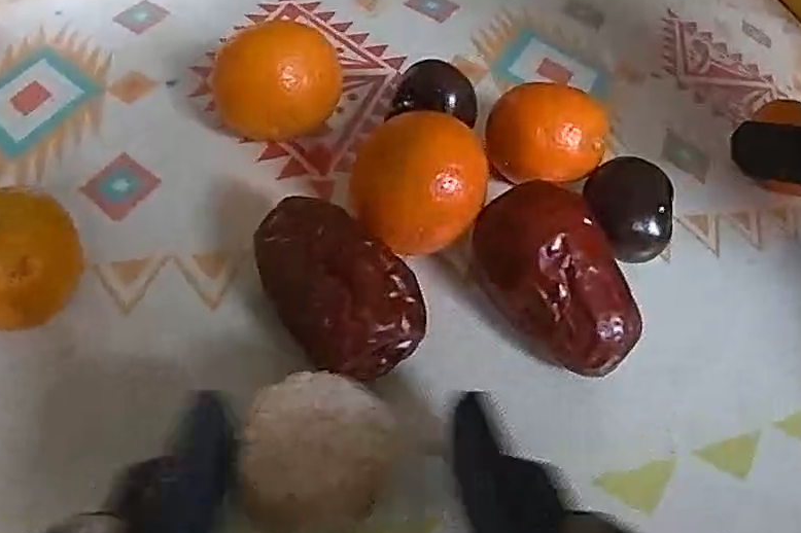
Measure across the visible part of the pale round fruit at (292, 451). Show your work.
Real span ≈ 2.8 cm
Opposite edges: (241, 434), (386, 482)
Span in pixels = sqrt((386 - 241)^2 + (482 - 434)^2) = 153 px
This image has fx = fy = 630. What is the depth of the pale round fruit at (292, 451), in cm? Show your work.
Distance from the camera = focal length * real span / span in pixels = 630 * 2.8 / 153 = 11.5 cm
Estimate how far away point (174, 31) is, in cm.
21.4
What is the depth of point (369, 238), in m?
0.132
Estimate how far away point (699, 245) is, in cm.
17.1
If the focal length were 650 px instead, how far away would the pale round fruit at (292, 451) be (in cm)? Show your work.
Distance from the camera = focal length * real span / span in pixels = 650 * 2.8 / 153 = 11.9 cm
